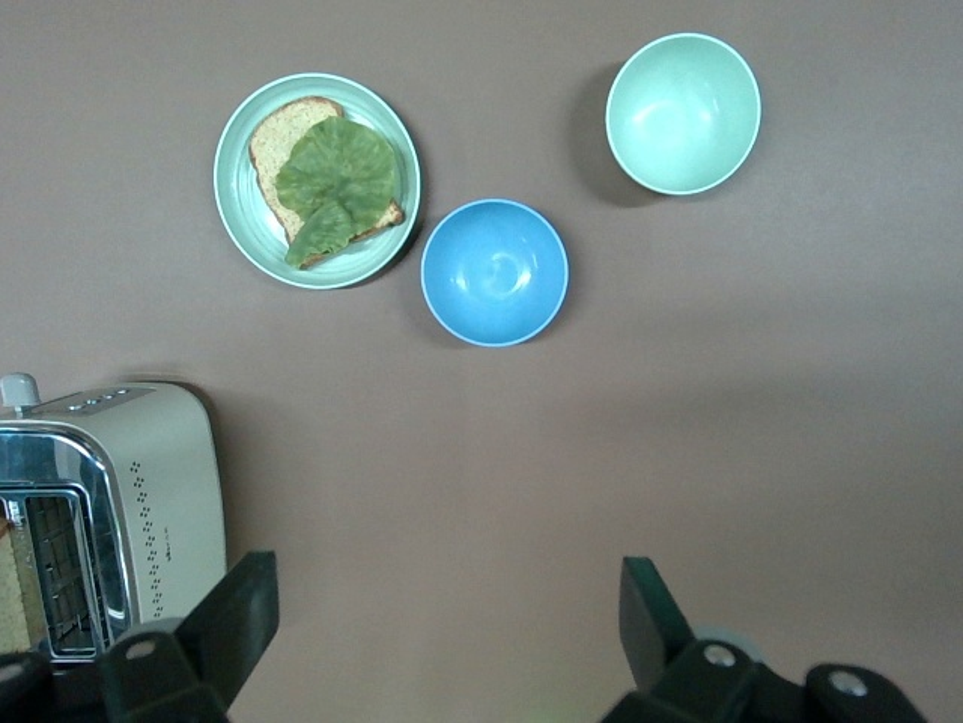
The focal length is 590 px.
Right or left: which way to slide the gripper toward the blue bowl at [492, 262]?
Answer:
Right!
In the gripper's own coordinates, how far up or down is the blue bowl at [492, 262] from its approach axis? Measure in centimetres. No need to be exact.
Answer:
Shift 13 cm up.
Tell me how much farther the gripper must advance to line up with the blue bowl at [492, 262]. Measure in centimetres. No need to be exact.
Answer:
Something like 42 cm.
